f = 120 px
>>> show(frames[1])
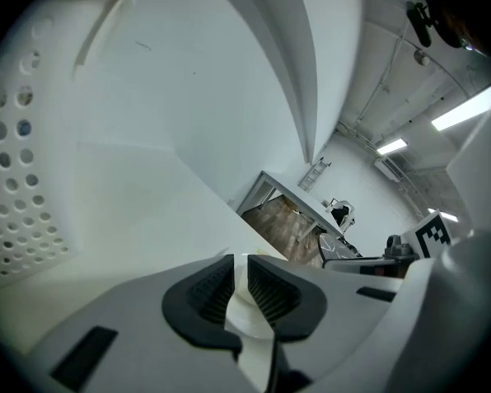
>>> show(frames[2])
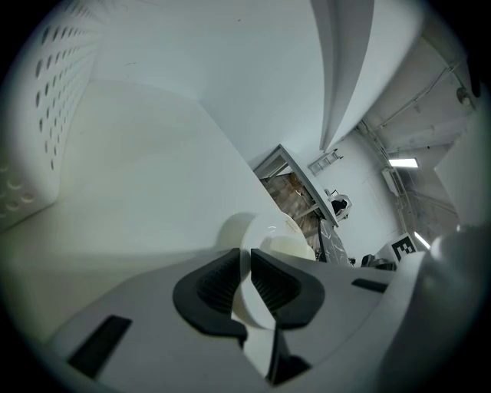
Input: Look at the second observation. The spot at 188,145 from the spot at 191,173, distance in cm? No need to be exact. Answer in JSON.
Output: {"value_cm": 6}
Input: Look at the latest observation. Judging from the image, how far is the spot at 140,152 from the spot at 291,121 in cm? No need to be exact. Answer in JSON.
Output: {"value_cm": 99}
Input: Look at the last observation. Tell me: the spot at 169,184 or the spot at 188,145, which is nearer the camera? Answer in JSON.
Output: {"value": "spot at 169,184"}
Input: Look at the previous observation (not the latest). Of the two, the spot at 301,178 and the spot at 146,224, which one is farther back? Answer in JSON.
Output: {"value": "spot at 301,178"}
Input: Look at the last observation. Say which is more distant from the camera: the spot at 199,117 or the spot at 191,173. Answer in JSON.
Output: {"value": "spot at 199,117"}
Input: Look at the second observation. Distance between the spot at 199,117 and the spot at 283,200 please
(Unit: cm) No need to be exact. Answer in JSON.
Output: {"value_cm": 222}
